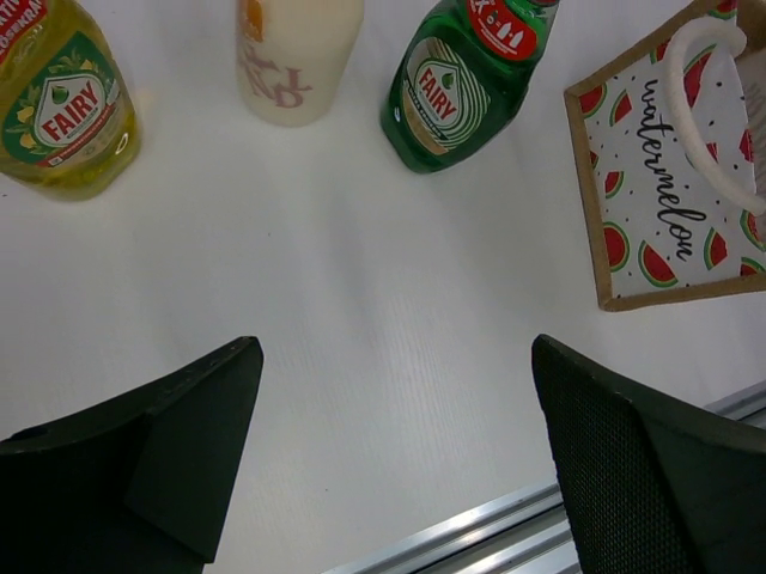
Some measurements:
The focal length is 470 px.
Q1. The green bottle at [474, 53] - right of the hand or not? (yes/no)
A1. Yes.

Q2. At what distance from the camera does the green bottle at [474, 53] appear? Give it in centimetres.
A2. 26.7 centimeters or so.

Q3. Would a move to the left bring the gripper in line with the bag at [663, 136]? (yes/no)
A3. No.

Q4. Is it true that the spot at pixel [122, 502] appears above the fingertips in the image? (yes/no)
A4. No.

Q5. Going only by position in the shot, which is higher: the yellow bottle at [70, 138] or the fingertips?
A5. The yellow bottle at [70, 138] is higher in the shot.

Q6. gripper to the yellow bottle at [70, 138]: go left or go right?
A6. Left!

